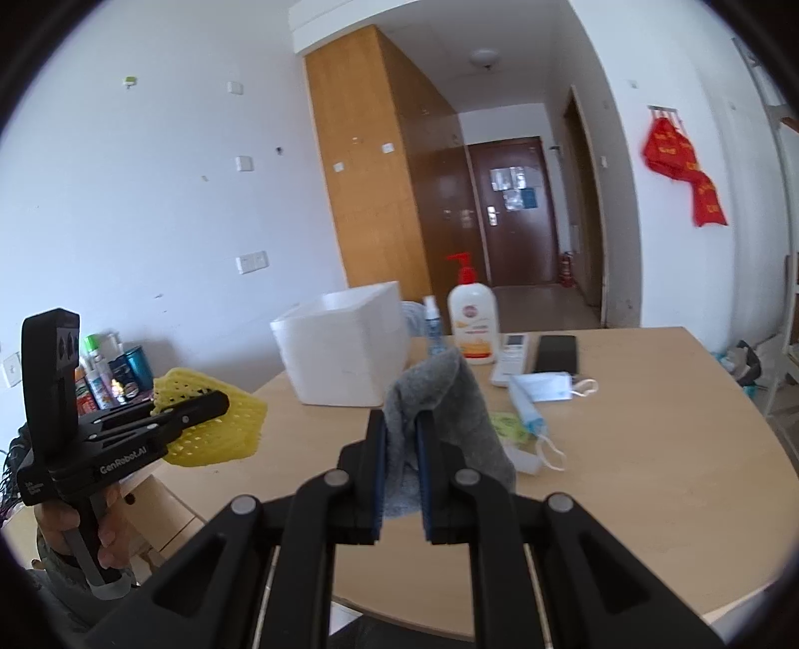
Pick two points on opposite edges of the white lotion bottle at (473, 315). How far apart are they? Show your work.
True size ≈ 19.6 cm
Endpoints: (466, 252), (479, 364)
Apparent size = √((479 - 466)² + (364 - 252)²) = 113 px
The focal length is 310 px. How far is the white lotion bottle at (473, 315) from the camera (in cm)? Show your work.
Distance = focal length × true size / apparent size = 310 × 19.6 / 113 = 53.8 cm
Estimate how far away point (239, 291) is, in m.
1.267
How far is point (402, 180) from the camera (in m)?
1.644
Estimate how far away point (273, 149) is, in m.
1.372
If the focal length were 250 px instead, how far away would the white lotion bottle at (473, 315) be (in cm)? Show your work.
Distance = focal length × true size / apparent size = 250 × 19.6 / 113 = 43.4 cm
